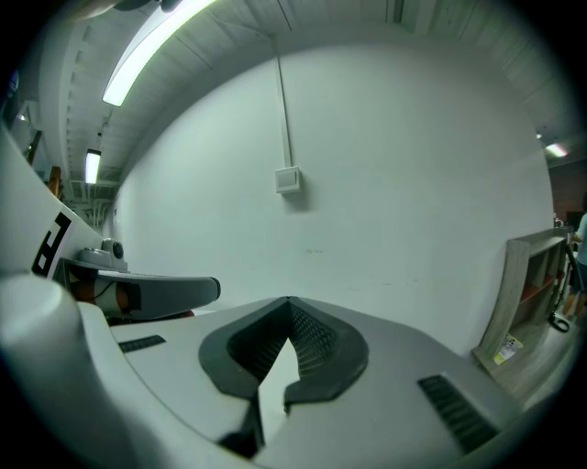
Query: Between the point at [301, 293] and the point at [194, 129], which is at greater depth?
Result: The point at [194, 129] is the farther one.
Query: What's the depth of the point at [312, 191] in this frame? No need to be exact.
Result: Estimated at 0.50 m.
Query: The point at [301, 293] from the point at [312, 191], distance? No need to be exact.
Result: Approximately 0.40 m.
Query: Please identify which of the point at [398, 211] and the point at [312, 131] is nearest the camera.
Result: The nearer one is the point at [398, 211].
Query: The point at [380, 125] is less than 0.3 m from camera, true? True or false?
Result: False.
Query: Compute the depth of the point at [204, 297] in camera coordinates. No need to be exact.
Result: Approximately 0.10 m.
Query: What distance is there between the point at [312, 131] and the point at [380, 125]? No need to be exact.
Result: My estimate is 0.27 m.
